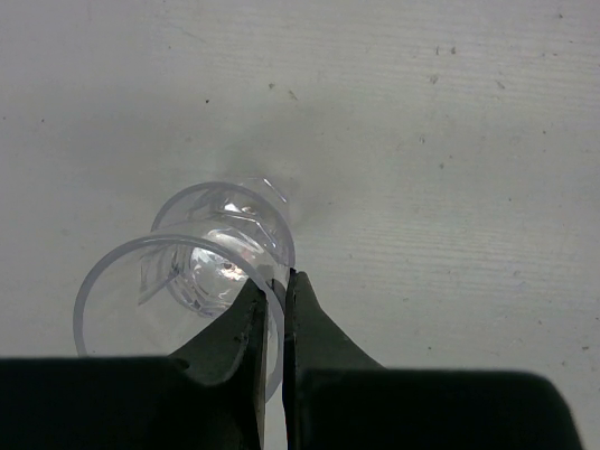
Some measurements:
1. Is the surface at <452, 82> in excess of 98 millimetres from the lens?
Yes.
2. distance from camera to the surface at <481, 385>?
Around 33 millimetres.
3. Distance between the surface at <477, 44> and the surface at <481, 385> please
Around 228 millimetres.
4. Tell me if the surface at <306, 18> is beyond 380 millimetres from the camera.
No.
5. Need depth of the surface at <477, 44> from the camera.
Around 221 millimetres.
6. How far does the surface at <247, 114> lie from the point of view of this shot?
Around 240 millimetres.
